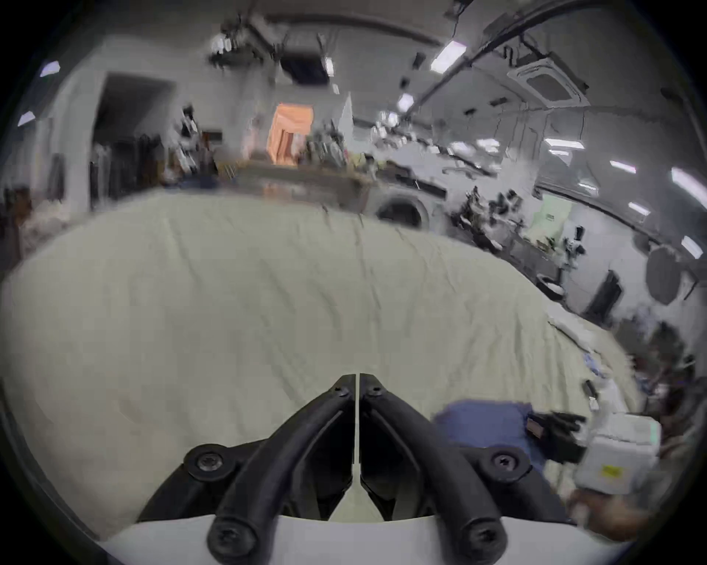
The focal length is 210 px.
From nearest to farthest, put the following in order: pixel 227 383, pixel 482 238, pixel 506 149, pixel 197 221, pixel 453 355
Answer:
pixel 227 383, pixel 453 355, pixel 197 221, pixel 482 238, pixel 506 149

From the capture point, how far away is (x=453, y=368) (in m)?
0.288

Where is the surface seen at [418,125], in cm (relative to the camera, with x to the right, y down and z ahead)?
(243.2, -594.7, 619.8)

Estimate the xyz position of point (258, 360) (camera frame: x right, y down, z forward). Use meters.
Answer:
(-0.108, 0.088, 0.213)

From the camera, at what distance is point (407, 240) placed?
76.4 cm

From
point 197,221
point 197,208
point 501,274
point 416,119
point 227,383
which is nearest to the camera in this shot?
point 227,383

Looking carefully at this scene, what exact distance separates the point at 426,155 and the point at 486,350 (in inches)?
326.72

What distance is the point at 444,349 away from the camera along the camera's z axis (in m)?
0.318

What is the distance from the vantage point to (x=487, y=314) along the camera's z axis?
17.79 inches

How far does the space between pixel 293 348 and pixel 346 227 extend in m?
0.540

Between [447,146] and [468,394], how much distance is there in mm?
8871

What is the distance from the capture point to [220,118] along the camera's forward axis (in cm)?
363.2

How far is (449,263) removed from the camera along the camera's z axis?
2.206 feet

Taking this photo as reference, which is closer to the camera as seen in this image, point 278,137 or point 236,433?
point 236,433

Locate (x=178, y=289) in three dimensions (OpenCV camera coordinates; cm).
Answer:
(-26.5, 1.0, 24.5)

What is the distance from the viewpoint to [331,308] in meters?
0.330

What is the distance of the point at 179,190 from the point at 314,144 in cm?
81.0

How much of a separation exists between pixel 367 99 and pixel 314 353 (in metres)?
8.918

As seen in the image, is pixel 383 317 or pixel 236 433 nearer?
pixel 236 433

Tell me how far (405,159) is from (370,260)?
26.139ft

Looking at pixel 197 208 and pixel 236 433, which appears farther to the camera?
pixel 197 208

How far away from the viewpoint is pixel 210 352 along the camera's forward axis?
0.642ft

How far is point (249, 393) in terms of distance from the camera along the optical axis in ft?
0.582
